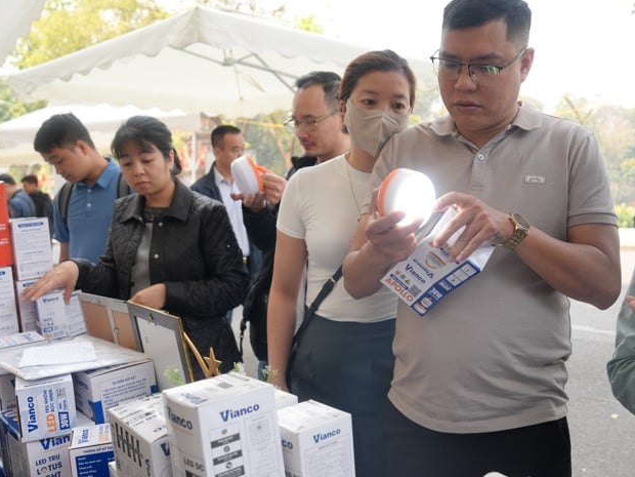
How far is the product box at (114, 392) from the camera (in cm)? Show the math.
Edge pixels: (75, 400), (157, 384)
Physical size ≈ 25.1 cm
Apparent size = √((157 − 75)² + (400 − 384)²) = 84 px
Focal length ≈ 610 px
Depth = focal length × physical size ÷ apparent size = 610 × 25.1 ÷ 84 = 182.3 cm
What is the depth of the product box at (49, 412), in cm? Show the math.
Edge pixels: (45, 378), (45, 438)
Physical size ≈ 16.1 cm
Apparent size = 438 − 378 = 60 px
Depth = focal length × physical size ÷ apparent size = 610 × 16.1 ÷ 60 = 163.7 cm
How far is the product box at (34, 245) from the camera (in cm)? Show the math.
Edge pixels: (29, 218), (34, 280)
Physical size ≈ 25.7 cm
Apparent size = √((34 − 29)² + (280 − 218)²) = 62 px
Depth = focal length × physical size ÷ apparent size = 610 × 25.7 ÷ 62 = 252.9 cm
